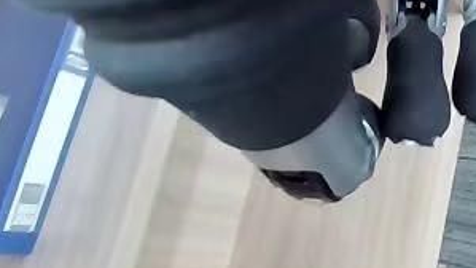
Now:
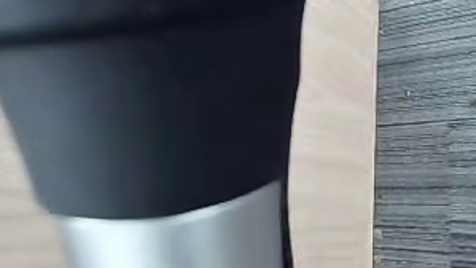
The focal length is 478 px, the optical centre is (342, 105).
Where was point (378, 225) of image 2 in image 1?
[443, 260]
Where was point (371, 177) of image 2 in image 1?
[444, 209]
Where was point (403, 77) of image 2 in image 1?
out of view
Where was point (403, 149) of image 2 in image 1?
out of view
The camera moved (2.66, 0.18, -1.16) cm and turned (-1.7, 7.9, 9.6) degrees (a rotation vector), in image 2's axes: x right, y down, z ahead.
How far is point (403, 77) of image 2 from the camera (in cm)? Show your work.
In image 1: out of view, so can't triangulate
Depth by eye ≈ 72.4 cm
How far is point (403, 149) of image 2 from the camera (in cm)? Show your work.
In image 1: out of view, so can't triangulate
Depth by eye ≈ 70.4 cm
